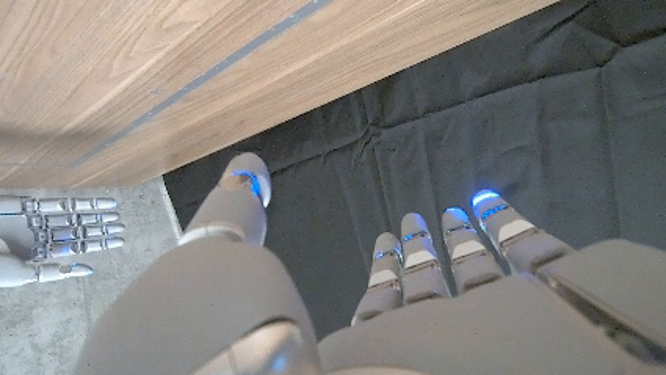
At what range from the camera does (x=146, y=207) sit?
1.04 m

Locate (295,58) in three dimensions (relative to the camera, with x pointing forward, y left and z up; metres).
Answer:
(0.498, 0.053, 0.164)

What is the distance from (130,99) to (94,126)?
0.11 m

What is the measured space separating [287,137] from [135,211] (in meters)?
0.53

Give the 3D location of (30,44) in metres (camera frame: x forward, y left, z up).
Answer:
(0.346, 0.295, 0.127)

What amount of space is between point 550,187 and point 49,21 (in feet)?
2.33

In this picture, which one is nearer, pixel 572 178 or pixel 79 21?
pixel 79 21

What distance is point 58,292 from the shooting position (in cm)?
82.7

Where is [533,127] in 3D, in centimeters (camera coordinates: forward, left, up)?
(61.0, -34.6, 9.3)

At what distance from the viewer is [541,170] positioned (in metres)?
0.61

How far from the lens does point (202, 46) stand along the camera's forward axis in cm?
41.6

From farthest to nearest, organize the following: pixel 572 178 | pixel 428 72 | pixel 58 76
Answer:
1. pixel 428 72
2. pixel 572 178
3. pixel 58 76

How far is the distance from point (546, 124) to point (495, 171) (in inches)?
4.12

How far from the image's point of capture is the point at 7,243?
462mm

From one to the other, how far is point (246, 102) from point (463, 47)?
0.40 metres

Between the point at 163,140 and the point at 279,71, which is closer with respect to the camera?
the point at 279,71

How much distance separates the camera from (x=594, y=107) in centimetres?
56.8

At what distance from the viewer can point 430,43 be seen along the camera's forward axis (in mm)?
544

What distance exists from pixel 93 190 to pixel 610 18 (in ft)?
3.74

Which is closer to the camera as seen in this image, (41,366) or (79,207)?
(79,207)

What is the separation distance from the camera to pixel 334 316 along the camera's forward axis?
86.7 cm

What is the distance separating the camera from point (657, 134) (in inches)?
21.07

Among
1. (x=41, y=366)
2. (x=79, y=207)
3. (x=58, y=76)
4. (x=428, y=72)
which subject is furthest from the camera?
(x=41, y=366)
